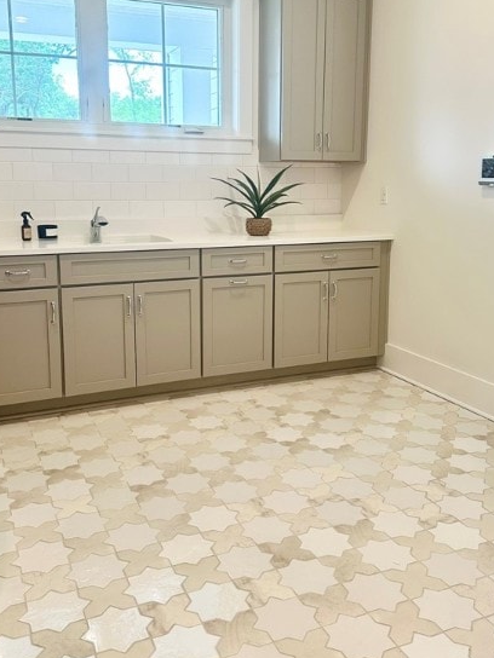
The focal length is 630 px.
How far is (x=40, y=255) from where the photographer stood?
3106mm

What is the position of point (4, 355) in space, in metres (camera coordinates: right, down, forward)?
(-1.21, 0.13, 3.15)

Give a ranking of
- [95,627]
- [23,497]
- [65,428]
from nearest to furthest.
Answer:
[95,627] → [23,497] → [65,428]

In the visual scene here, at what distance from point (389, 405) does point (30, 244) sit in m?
2.12

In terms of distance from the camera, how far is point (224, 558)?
2108 millimetres

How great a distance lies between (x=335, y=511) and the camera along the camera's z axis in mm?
2388

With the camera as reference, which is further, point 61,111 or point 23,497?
point 61,111

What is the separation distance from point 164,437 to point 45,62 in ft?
7.38

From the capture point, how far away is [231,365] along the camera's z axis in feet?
12.1

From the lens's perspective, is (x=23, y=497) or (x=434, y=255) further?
(x=434, y=255)

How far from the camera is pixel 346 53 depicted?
3.89 m

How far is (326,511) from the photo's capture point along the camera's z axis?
239cm

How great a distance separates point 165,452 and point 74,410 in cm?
77

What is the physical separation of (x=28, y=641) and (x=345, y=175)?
3.47m

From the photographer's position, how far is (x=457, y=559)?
2.09 meters

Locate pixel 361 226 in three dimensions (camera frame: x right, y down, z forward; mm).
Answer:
(784, -702, 4234)

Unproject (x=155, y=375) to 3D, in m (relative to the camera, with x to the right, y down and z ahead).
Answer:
(-0.51, 0.25, 3.51)

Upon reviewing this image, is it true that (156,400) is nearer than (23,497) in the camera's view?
No

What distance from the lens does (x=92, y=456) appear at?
284 centimetres

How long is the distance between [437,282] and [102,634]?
259 centimetres

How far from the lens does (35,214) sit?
141 inches

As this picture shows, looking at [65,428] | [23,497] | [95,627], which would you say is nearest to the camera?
[95,627]

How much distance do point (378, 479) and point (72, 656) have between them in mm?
1375
